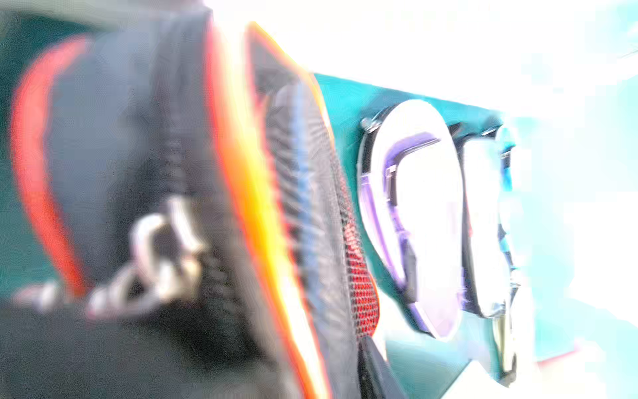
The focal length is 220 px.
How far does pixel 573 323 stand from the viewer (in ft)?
1.882

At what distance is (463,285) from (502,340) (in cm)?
26.8

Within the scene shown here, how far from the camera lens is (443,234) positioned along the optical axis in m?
0.277

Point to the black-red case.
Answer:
[138,138]

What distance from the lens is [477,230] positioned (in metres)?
0.327

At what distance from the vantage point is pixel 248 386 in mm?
57

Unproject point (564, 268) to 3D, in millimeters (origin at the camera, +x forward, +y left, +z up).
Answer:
(561, -628, -131)

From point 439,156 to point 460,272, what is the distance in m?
0.153

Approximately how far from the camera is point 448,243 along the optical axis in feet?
0.937

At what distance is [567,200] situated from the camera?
0.526 m

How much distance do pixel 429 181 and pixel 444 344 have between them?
8.44 inches

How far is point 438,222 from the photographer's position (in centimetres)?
27.0

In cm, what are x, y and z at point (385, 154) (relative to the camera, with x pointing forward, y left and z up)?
(21.0, -6.6, 5.0)

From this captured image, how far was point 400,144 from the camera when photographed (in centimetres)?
22.3
